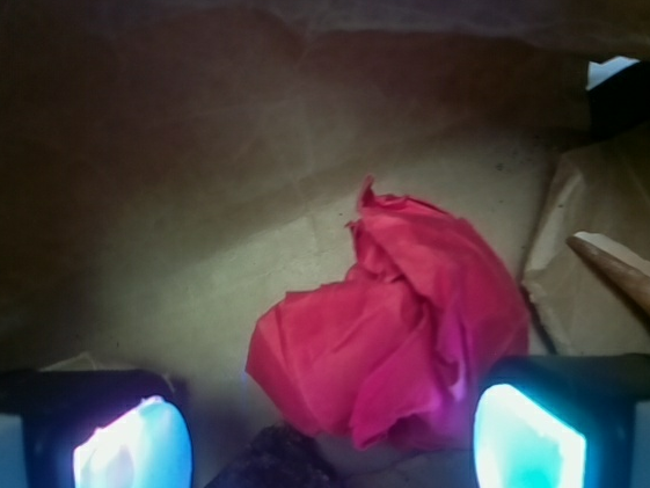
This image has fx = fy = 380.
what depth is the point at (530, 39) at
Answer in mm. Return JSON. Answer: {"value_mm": 70}
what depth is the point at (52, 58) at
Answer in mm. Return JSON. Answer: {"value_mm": 64}
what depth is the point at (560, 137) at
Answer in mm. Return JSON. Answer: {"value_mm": 114}
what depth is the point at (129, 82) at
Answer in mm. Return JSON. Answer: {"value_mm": 75}
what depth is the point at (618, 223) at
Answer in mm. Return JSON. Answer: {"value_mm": 105}
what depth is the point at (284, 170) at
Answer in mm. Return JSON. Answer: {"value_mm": 107}
